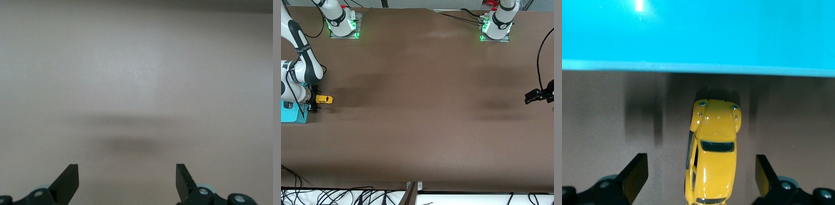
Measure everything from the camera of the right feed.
Q1. distance gripper fingertips→the small yellow beetle car seen at x=711, y=155 (millimeters)?
A1. 10mm

Q2. Tell me the gap between the fingertips and the turquoise plastic bin seen at x=705, y=24.
[1] 70mm [2] 128mm
A2. [2]

